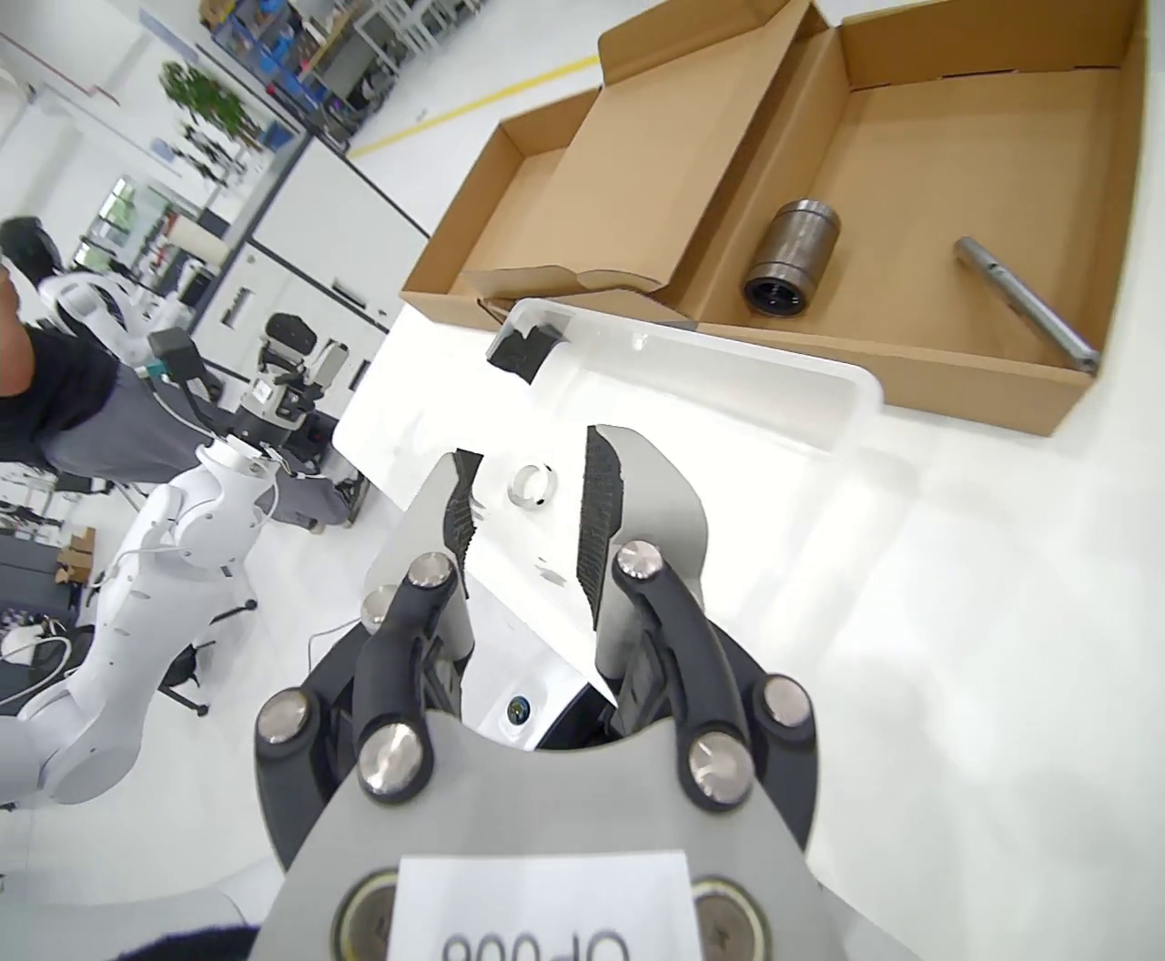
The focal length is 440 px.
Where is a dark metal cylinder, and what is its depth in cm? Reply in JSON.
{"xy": [792, 257], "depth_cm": 31.4}
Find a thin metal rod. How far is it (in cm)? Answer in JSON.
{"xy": [1024, 303], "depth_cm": 22.4}
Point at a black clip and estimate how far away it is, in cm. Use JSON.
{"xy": [525, 351], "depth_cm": 40.9}
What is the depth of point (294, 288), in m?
1.314
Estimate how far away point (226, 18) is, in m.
3.997
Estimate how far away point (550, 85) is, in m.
2.330
